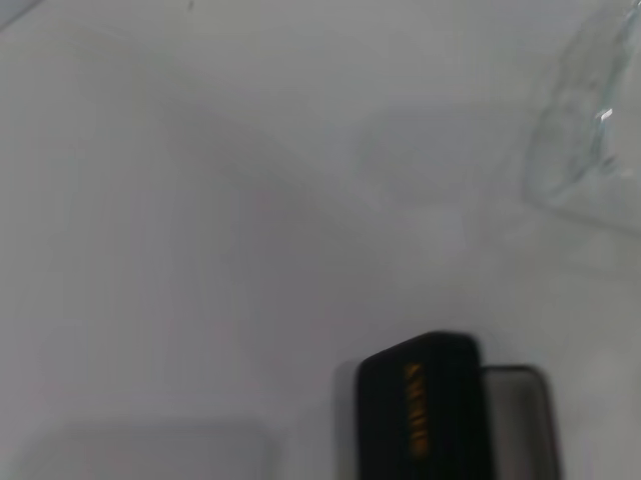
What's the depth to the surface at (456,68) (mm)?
337 millimeters

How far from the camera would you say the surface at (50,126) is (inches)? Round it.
13 inches

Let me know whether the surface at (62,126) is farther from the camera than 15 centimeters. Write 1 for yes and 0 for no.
1

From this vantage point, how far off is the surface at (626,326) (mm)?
280 millimeters

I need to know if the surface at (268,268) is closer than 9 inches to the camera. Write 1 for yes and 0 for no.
0

